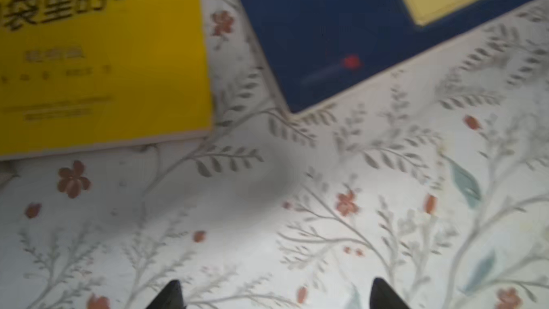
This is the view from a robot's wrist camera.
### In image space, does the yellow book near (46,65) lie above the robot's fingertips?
Yes.

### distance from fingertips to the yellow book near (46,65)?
Estimated at 13.3cm.

